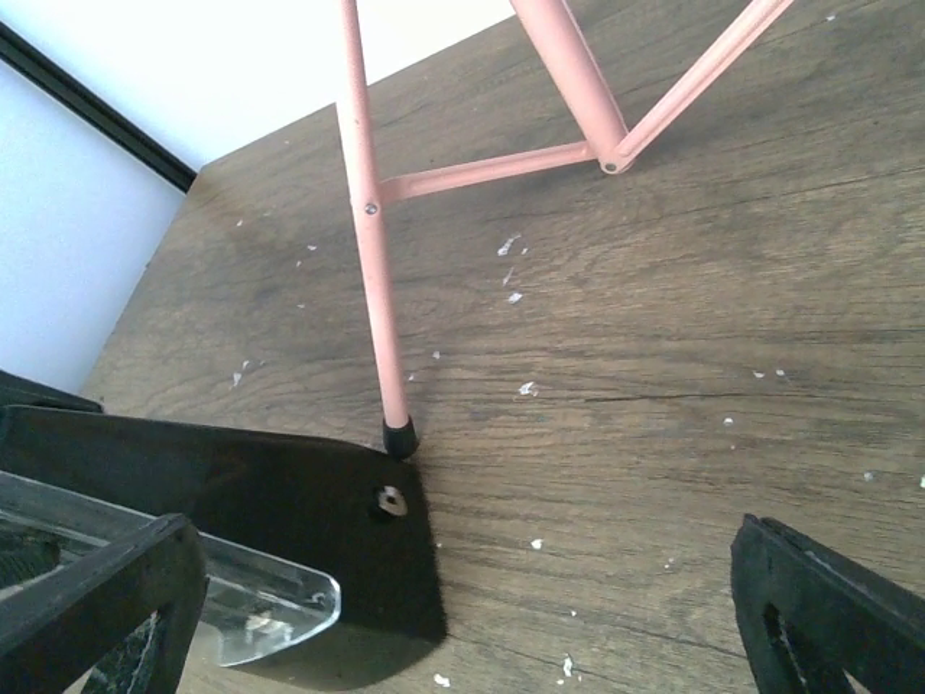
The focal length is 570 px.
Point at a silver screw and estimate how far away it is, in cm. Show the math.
Position in the image: (390, 499)
Edges: (380, 490), (405, 515)
Span in the image = √((405 - 380)² + (515 - 490)²) = 35 px
Real span ≈ 1.9 cm
Depth = focal length · real span / span in the image = 570 · 1.9 / 35 = 30.9 cm
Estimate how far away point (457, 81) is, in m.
0.533
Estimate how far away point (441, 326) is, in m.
0.383
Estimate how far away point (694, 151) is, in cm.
33.1
